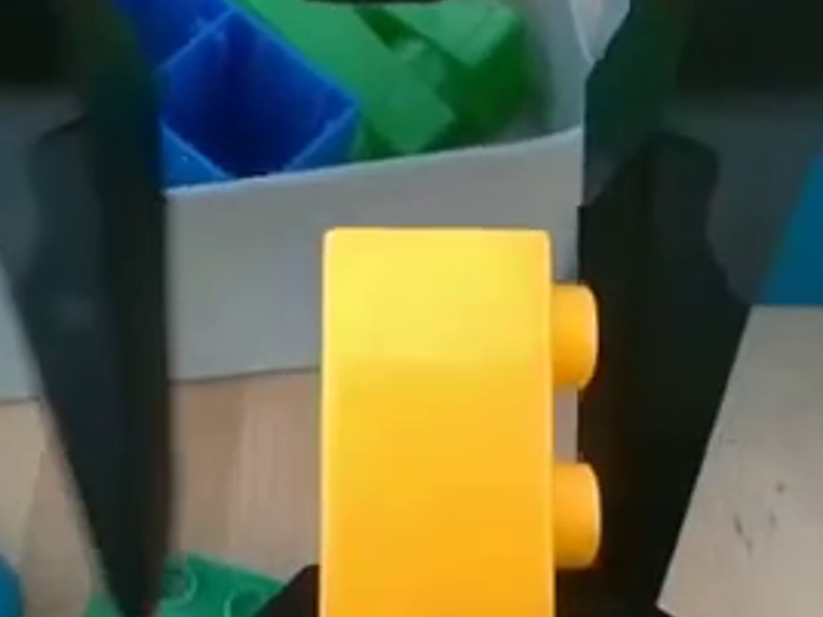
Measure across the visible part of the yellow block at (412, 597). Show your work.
True size ~ 2.0 cm
Edges: (317, 598), (553, 596)
Size in pixels = sqrt((553 - 317)**2 + (598 - 596)**2) = 236 px
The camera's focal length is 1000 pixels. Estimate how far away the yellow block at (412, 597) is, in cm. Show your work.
Distance from the camera = focal length * true size / size in pixels = 1000 * 2.0 / 236 = 8.5 cm
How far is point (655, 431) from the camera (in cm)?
10.2
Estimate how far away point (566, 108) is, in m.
0.217
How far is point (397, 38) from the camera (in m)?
0.233
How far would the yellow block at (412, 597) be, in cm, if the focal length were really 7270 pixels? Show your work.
Distance from the camera = focal length * true size / size in pixels = 7270 * 2.0 / 236 = 61.6 cm
